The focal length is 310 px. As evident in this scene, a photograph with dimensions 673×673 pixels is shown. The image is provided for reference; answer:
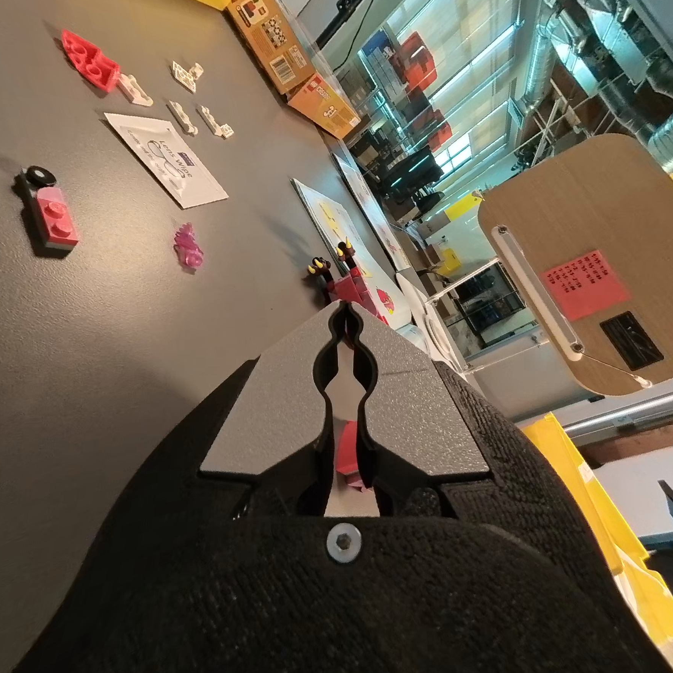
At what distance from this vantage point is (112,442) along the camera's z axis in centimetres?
10.1

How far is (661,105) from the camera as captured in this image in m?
2.96

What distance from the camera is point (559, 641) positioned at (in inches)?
1.57

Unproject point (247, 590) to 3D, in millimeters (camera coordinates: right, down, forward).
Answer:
(-13, 37, 46)

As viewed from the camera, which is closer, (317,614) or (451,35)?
(317,614)

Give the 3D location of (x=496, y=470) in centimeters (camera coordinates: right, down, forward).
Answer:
(3.4, 2.8, 6.4)

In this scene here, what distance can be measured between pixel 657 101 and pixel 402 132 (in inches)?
106.56

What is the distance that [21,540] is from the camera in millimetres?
78

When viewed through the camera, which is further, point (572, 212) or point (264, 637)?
point (572, 212)

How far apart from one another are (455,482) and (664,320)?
504 mm

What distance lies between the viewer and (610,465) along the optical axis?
249.9 cm

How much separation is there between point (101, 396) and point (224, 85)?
33.6 cm

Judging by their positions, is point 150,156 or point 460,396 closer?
point 460,396

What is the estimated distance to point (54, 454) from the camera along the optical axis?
90 mm

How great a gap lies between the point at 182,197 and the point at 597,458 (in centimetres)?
316.3

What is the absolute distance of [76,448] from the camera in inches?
3.70

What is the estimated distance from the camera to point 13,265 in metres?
0.10

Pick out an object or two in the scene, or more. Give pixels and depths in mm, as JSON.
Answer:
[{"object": "dark-red clawed model", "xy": [347, 291], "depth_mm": 247}, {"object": "table", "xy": [101, 322], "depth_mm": 116}]
